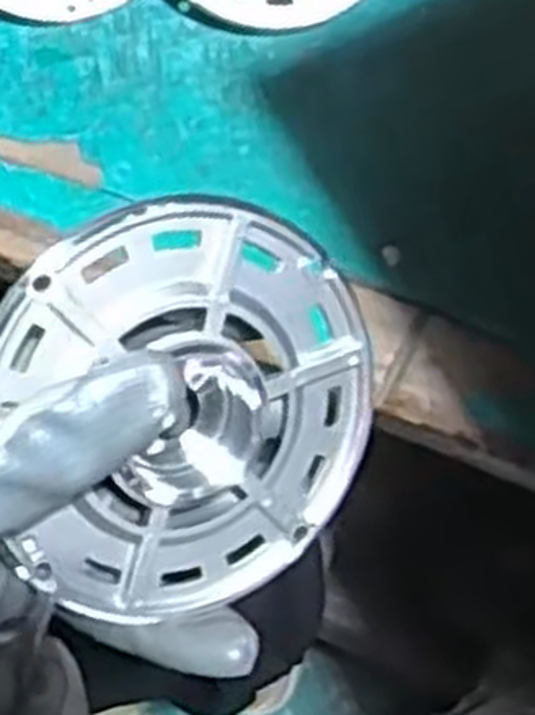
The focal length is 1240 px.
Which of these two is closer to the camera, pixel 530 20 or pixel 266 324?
pixel 266 324

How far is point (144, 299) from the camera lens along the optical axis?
0.994ft

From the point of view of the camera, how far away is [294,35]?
51.4 cm

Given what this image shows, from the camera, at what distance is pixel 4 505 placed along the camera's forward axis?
0.894 feet

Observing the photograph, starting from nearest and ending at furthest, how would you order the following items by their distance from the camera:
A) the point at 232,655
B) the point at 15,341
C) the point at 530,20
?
the point at 15,341, the point at 232,655, the point at 530,20

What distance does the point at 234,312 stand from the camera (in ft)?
1.029

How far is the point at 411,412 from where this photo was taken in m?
0.454

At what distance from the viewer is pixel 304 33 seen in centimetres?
51.6

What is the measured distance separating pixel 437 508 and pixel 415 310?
1.895 ft

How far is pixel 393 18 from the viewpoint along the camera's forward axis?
1.721 feet

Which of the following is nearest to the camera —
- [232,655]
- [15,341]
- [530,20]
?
[15,341]

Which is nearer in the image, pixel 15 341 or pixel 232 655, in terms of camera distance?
pixel 15 341

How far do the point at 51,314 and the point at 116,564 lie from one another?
71mm

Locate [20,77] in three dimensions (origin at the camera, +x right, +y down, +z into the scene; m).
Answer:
(-0.101, -0.113, 0.503)

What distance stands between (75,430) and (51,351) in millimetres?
27

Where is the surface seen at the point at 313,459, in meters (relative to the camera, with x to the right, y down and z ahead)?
(0.013, 0.028, 0.342)

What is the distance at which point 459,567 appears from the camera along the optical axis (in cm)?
100.2

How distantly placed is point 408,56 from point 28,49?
156 mm

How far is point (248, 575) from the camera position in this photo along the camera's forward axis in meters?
0.340

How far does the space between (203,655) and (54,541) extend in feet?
0.168

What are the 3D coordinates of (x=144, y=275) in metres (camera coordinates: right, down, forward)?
(-0.030, -0.020, 0.303)

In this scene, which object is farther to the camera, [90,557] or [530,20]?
[530,20]

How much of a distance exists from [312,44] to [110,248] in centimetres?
24.6
